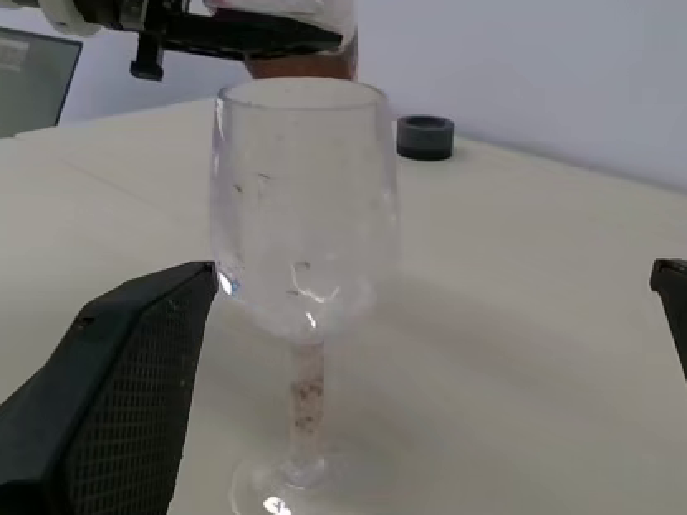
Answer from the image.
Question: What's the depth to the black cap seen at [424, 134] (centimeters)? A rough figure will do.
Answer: 68 centimeters

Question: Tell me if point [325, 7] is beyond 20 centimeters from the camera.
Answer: yes

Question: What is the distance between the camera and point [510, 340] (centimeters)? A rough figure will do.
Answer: 40 centimeters

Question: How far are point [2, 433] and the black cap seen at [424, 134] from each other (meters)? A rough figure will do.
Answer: 0.65 meters

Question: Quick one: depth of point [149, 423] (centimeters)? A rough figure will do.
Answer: 8 centimeters

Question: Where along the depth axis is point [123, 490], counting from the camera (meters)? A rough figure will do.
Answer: 0.07 meters

